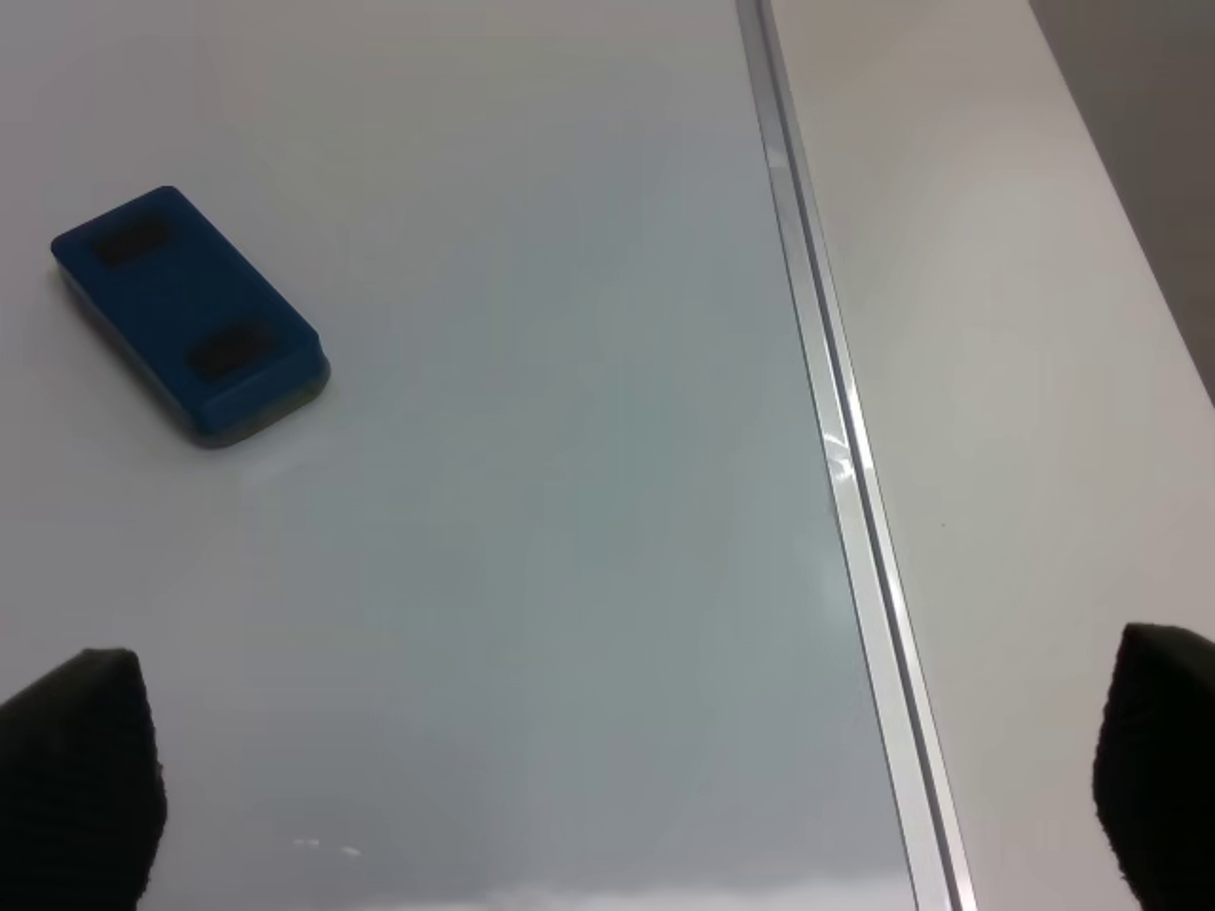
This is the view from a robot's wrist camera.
the eraser width estimate ... 5.7 cm.
the table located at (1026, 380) range from camera ... 46.5 cm.
